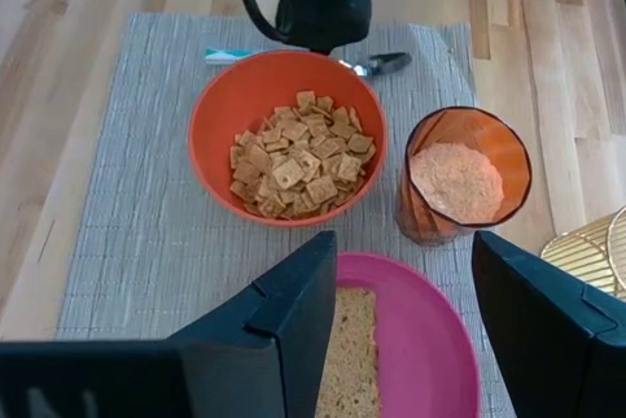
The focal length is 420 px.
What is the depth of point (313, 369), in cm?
7.9
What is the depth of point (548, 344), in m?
0.071
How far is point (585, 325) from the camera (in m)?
0.062
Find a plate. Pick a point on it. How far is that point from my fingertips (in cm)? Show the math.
Where the fingertips would meet: at (415, 256), depth ≈ 10.9 cm
Plate: at (430, 383), depth ≈ 33.1 cm
Ahead = object depth − fingertip depth = 33.1 − 10.9 = 22.2 cm
Right of the fingertips ≈ 3.4 cm
Down from the fingertips ≈ 13.9 cm
Straight-line distance = √(ahead² + right² + down²) = √(22.2² + 3.4² + 13.9²) = 26.4 cm
